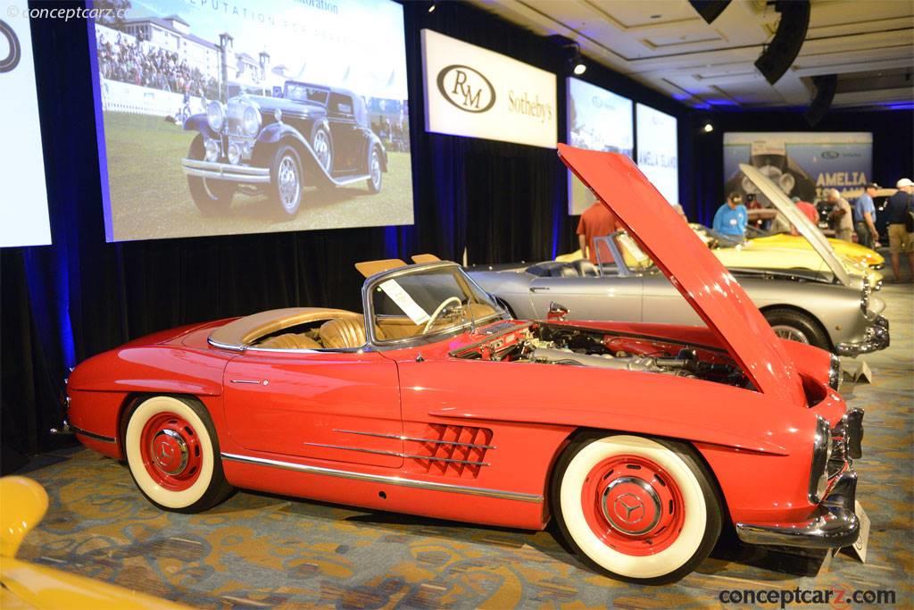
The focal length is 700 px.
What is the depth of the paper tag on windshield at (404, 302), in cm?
319.7
